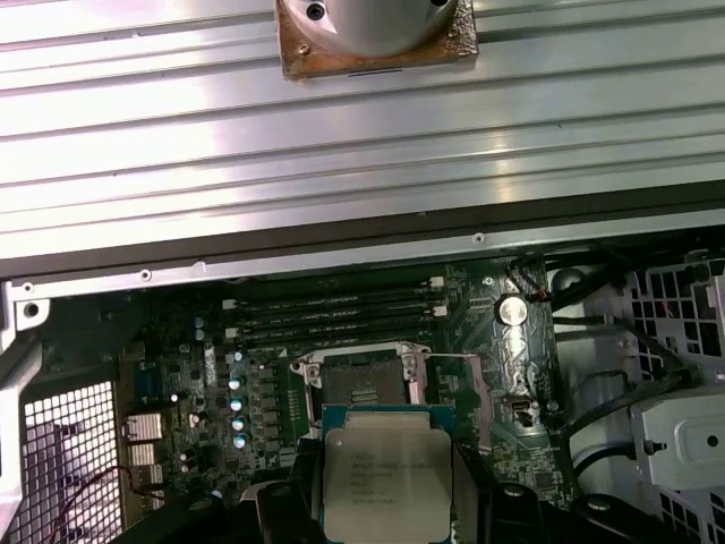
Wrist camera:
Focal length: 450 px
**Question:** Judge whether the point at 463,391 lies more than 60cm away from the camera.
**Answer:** No

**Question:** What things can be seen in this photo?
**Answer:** A green motherboard in a metal case, a processor, an open CPU socket, memory slots, black cables, a ridged metal panel and black gripper fingers.

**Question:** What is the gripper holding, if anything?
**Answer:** It is holding a computer processor with a silver metal top.

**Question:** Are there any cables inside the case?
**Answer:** Yes, there are black cables on the right side of the case.

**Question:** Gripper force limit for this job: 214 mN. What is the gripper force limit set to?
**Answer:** 214 mN

